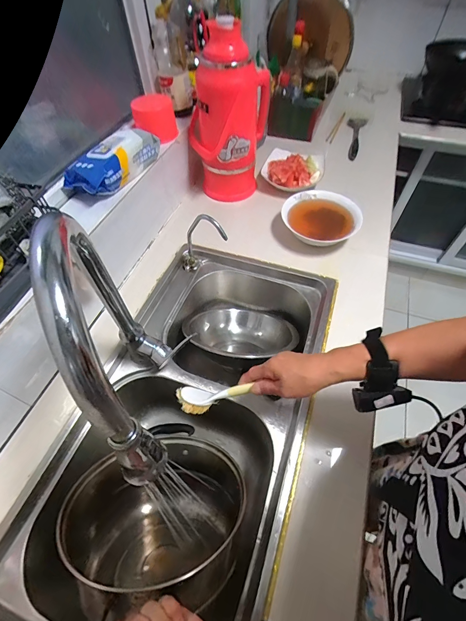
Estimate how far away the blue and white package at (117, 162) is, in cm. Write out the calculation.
Edges: (75, 192), (152, 134)
True span ≈ 21.3 cm
Span in the image = √((152 − 75)² + (192 − 134)²) = 96 px
Focal length ≈ 300 px
Depth = focal length × true span / span in the image = 300 × 21.3 / 96 = 66.6 cm
